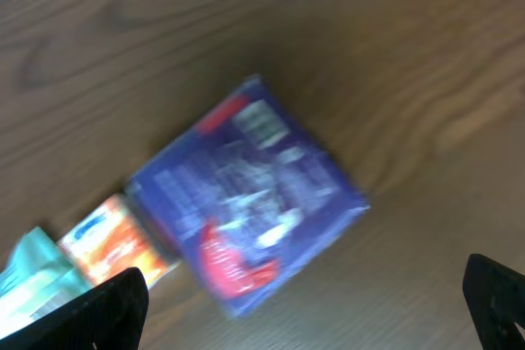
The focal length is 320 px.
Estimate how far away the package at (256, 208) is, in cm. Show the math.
Physical size: about 12.2 cm
Edge pixels: (190, 129), (303, 264)
Size in the image = sqrt((303 - 190)^2 + (264 - 129)^2) = 176 px
Distance = focal length * physical size / size in the image = 320 * 12.2 / 176 = 22.2 cm
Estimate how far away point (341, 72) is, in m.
0.287
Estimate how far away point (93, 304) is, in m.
0.073
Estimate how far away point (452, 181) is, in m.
0.273
